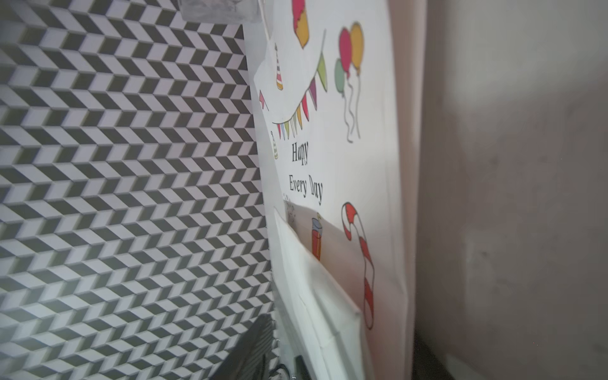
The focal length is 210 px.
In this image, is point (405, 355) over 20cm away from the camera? no
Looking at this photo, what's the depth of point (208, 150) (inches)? 16.0in
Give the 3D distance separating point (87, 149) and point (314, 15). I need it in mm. 440mm
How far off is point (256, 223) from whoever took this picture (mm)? 459mm
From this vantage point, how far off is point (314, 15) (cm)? 8.6cm
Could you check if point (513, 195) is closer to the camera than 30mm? no
